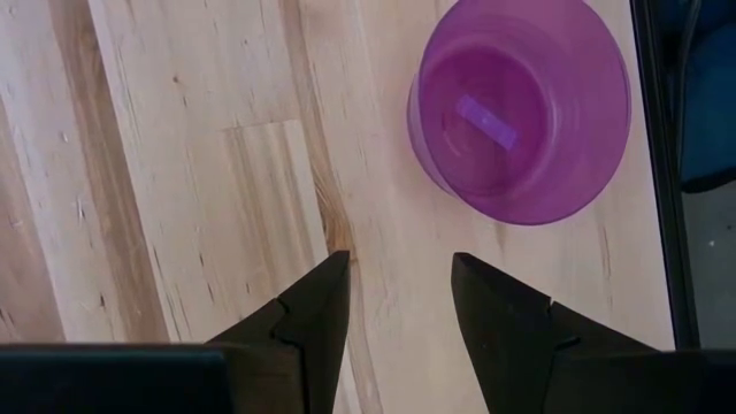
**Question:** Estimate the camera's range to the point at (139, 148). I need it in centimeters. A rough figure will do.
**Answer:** 19 centimeters

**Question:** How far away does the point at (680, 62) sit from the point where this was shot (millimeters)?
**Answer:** 248 millimeters

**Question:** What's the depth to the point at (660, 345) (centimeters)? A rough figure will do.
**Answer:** 27 centimeters

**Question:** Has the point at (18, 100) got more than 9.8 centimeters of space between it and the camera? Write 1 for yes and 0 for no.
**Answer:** 1

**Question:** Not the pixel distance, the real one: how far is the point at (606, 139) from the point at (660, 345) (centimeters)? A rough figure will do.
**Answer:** 18 centimeters

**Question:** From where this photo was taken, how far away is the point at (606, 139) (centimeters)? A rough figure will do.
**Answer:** 20 centimeters

